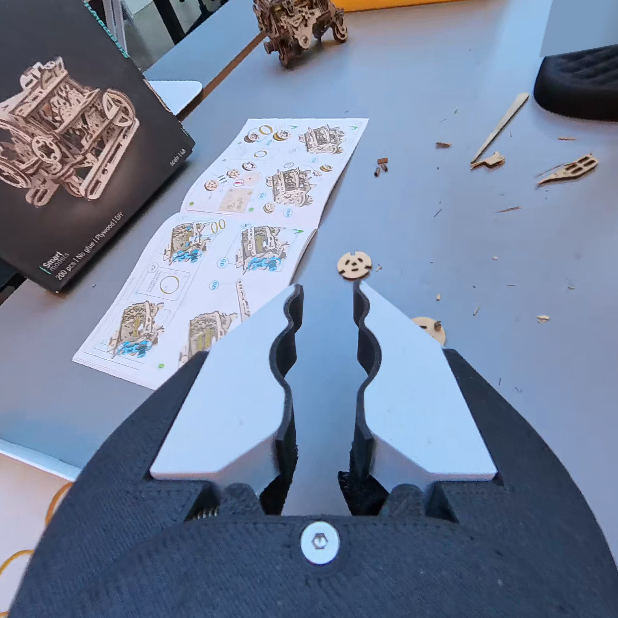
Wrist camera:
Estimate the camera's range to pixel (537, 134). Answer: The camera is separated from pixel (537, 134) by 25.9 cm.
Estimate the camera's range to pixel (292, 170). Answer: The camera is separated from pixel (292, 170) by 30.6 cm.
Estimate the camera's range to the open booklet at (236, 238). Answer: The camera is separated from the open booklet at (236, 238) by 27.1 cm.
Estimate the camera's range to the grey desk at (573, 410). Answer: The camera is separated from the grey desk at (573, 410) by 15.2 cm.
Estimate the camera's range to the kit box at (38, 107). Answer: The camera is separated from the kit box at (38, 107) by 25.9 cm.
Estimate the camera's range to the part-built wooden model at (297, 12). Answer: The camera is separated from the part-built wooden model at (297, 12) by 39.6 cm.
